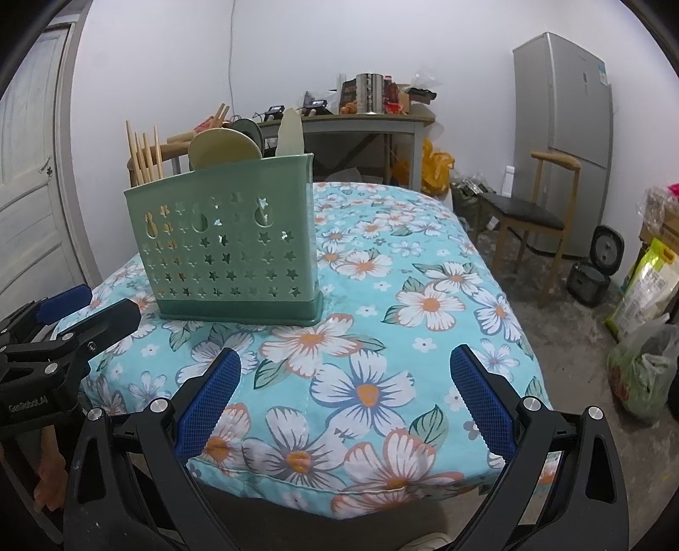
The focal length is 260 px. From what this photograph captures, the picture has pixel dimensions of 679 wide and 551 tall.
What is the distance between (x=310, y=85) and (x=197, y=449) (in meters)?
2.312

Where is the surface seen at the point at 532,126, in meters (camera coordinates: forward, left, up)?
(1.265, -1.320, 1.078)

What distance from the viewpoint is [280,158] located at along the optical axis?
162 millimetres

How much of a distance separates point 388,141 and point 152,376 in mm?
1737

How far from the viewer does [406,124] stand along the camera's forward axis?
72.4cm

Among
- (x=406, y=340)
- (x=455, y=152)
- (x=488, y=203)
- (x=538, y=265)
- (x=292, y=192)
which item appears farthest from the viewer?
(x=455, y=152)

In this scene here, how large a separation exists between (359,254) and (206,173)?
0.692 ft

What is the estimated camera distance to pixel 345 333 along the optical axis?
208 millimetres

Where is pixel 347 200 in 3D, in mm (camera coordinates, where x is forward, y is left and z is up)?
(534, -1, 163)

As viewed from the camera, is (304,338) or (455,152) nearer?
(304,338)

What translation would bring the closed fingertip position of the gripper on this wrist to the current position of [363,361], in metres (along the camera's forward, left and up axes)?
(0.052, -0.011, -0.023)

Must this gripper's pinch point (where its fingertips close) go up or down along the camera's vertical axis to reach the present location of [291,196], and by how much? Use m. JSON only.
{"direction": "up", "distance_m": 0.094}

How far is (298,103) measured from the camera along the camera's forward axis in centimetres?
155.8

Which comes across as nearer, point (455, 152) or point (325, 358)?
point (325, 358)

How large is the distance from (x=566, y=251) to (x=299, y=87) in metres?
2.405

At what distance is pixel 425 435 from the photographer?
0.134 m

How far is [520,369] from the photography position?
0.164 m

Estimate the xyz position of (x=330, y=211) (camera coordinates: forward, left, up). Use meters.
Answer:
(0.482, 0.030, 0.126)

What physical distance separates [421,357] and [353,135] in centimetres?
174.9

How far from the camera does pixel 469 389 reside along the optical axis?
0.279 ft

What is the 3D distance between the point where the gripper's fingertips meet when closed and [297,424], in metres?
0.064

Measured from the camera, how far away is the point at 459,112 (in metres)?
1.599

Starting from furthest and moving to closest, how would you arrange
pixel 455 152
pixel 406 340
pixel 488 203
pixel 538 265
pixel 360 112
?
pixel 455 152, pixel 538 265, pixel 488 203, pixel 360 112, pixel 406 340

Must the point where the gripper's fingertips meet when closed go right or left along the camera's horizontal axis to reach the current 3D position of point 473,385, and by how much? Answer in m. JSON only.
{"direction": "right", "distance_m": 0.045}

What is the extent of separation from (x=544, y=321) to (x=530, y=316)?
2.89 inches

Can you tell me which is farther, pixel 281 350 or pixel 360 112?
pixel 360 112

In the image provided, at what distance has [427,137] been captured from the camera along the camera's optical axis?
1.759 meters
